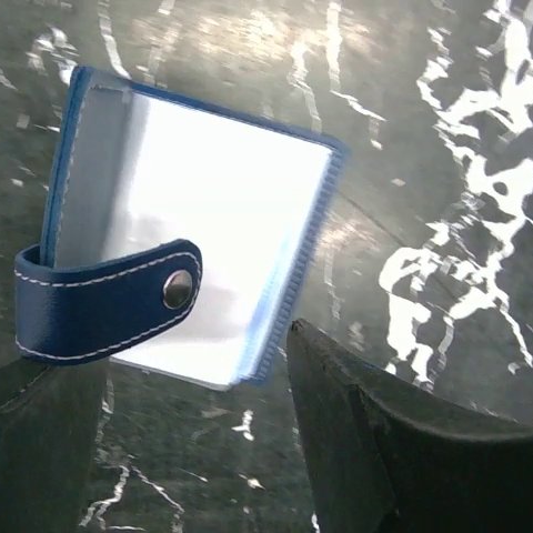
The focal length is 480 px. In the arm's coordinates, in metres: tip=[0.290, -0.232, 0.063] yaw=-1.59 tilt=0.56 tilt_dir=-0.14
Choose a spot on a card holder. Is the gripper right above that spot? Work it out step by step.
Card holder: pixel (185, 223)
Where the gripper would land: (188, 278)
Error right in the image ≈ -0.001 m
Error up in the image ≈ 0.023 m
Image right, in the arm's axes = (cos(yaw), sin(yaw)) = (cos(-1.59), sin(-1.59)) = (-0.019, -1.000)
Image up, in the arm's axes = (-sin(yaw), cos(yaw)) = (1.000, -0.019)
Move = error right * image right + error up * image up = -0.001 * (-0.019, -1.000) + 0.023 * (1.000, -0.019) = (0.023, 0.001) m
Goal = tip + move = (0.290, -0.232) + (0.023, 0.001) = (0.313, -0.231) m
Distance to move = sqrt(0.023^2 + 0.001^2) = 0.023 m
Lined up (within 0.02 m)? 0.023 >= 0.02, so no
